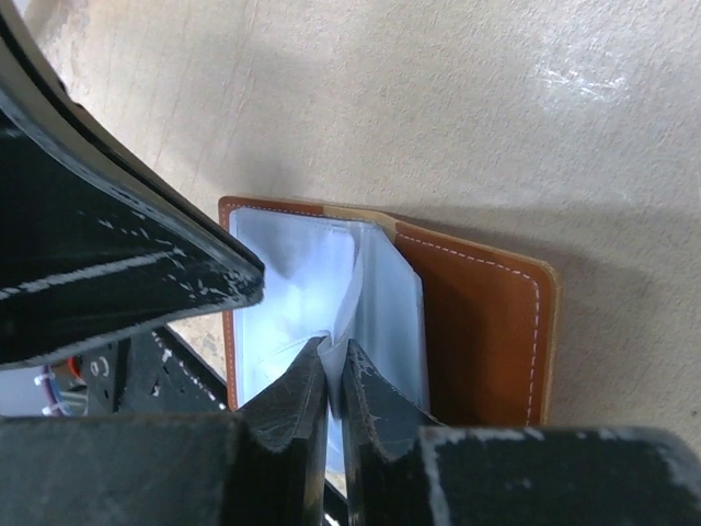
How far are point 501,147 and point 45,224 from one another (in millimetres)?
121

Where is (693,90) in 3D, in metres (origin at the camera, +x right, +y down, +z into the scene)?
(0.073, -0.036, 0.102)

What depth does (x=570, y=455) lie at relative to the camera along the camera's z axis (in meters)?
0.032

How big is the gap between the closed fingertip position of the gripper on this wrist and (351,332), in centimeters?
1.1

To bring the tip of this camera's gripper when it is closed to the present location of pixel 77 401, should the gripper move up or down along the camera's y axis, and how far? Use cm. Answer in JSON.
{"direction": "down", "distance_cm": 8.2}

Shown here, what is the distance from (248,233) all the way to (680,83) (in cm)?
14.3

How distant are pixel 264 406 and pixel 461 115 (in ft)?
0.315

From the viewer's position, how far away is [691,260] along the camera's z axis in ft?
0.349

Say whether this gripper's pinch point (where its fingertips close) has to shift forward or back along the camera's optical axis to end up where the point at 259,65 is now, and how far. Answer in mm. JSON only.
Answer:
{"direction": "forward", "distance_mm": 37}

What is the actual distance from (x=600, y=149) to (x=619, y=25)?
0.027 m

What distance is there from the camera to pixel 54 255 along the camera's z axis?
12.3 cm

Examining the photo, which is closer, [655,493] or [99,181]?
[655,493]

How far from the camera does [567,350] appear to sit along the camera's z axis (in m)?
0.127

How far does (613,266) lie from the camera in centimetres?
11.7

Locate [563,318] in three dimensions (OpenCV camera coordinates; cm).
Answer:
(5.6, 1.5, 12.6)

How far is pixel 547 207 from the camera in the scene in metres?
0.125

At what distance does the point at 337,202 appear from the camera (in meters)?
0.170

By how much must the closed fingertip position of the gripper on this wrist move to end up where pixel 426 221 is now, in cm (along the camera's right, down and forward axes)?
(2.9, -4.1, 0.1)

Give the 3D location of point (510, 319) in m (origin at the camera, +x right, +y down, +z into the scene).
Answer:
(0.043, 0.015, 0.127)

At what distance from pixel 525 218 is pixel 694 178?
0.038m

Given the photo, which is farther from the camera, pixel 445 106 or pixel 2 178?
pixel 445 106

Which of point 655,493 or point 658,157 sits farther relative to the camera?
point 658,157

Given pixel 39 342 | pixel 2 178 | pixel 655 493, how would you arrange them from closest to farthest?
pixel 655 493, pixel 2 178, pixel 39 342

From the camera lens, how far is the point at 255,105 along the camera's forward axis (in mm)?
190

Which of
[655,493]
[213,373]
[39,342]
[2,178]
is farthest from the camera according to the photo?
[213,373]

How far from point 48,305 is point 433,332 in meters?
0.110

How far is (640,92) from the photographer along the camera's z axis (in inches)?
4.25
